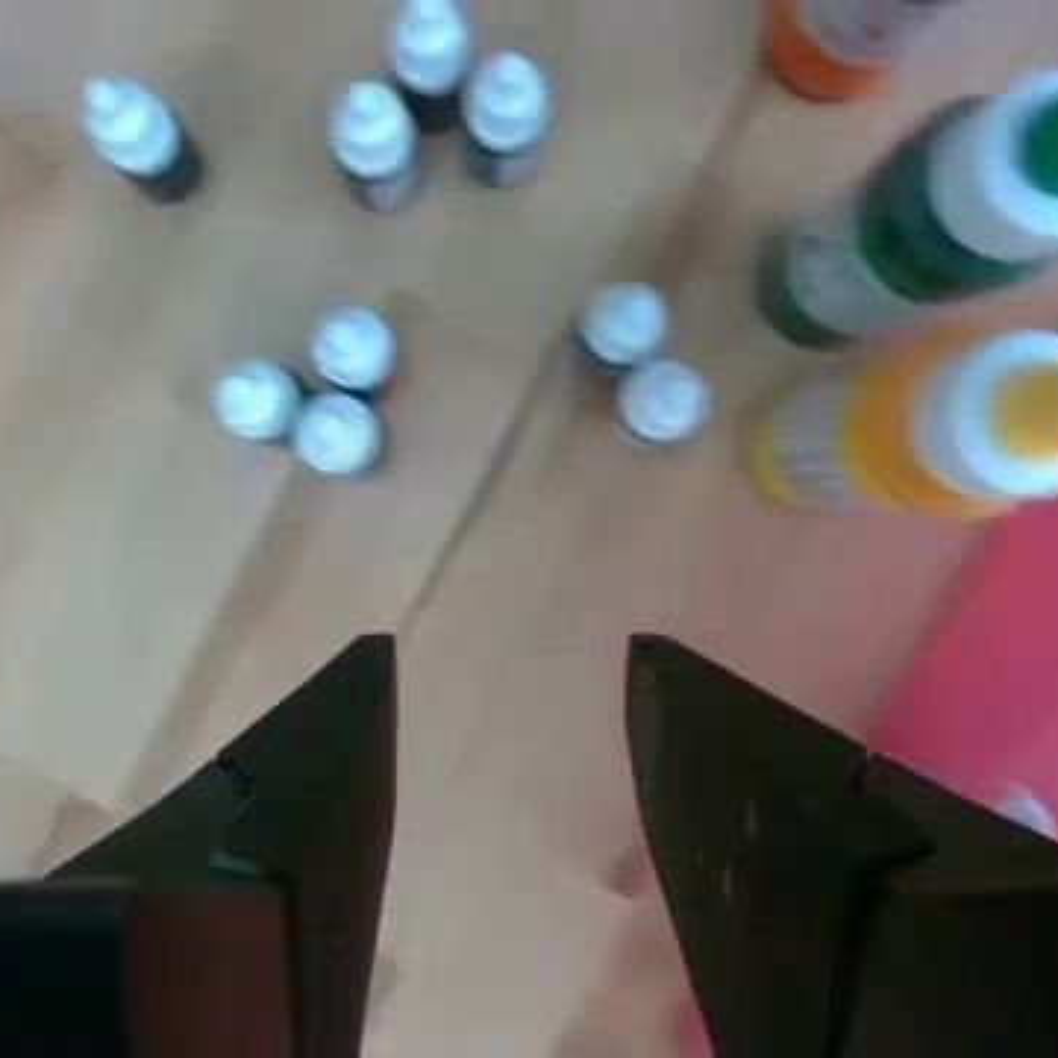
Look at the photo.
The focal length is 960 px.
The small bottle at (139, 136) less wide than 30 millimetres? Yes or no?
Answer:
yes
